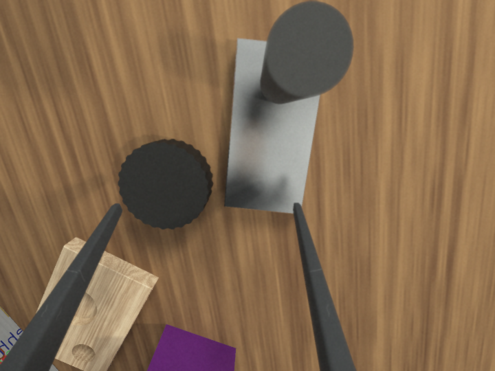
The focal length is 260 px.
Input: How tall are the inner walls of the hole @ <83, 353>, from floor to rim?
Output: 10 millimeters.
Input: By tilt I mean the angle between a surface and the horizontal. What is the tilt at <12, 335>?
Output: 90 degrees.
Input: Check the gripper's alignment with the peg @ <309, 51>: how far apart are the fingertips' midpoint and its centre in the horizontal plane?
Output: 64 millimeters.
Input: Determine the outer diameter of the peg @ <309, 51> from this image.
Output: 20 millimeters.
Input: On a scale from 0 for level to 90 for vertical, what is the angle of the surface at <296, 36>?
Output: 0 degrees.
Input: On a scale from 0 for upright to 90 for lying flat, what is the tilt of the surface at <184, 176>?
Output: 90 degrees.
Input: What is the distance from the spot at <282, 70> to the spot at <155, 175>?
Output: 95 millimeters.
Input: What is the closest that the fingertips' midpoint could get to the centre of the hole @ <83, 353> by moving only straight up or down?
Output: 146 millimeters.
